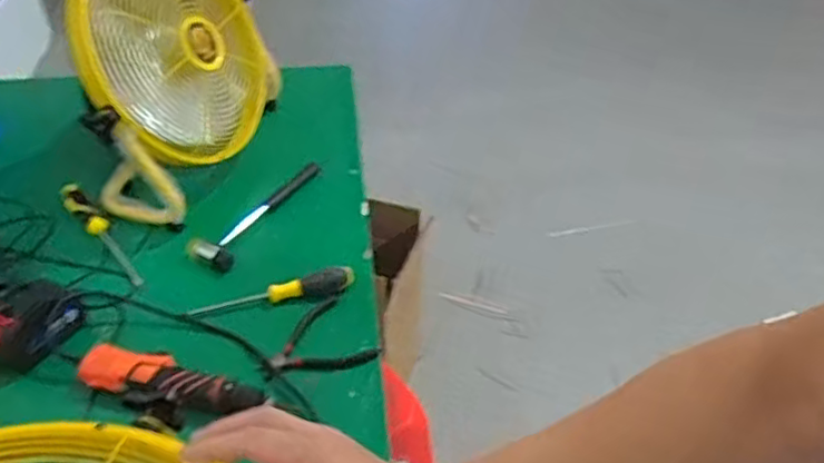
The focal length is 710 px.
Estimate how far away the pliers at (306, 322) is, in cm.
90.6
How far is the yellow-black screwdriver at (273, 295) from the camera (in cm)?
96.2
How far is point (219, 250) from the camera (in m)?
1.081
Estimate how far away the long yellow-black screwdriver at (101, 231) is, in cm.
104.4
